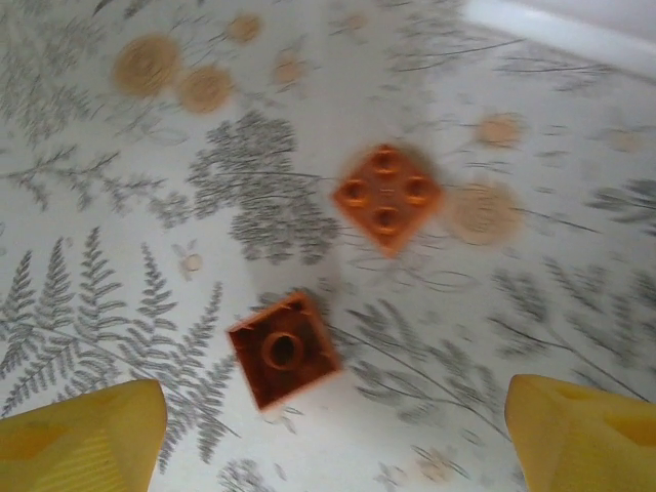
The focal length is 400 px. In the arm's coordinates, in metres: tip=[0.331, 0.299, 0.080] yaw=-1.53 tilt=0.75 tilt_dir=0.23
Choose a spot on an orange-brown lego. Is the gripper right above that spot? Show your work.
Orange-brown lego: pixel (283, 347)
Spot straight below the gripper: (363, 386)
Offset right in the image ≈ -0.026 m
Offset up in the image ≈ 0.015 m
Image right, in the arm's axes = (cos(yaw), sin(yaw)) = (cos(-1.53), sin(-1.53)) = (0.041, -0.999)
Image up, in the arm's axes = (-sin(yaw), cos(yaw)) = (0.999, 0.041)
Move = offset right · image right + offset up · image up = -0.026 · (0.041, -0.999) + 0.015 · (0.999, 0.041) = (0.014, 0.027) m
Goal = tip + move = (0.331, 0.299) + (0.014, 0.027) = (0.345, 0.326) m
Distance to move = √(0.014² + 0.027²) = 0.030 m
Lined up (within 0.02 m)? 0.030 ≥ 0.02, so no
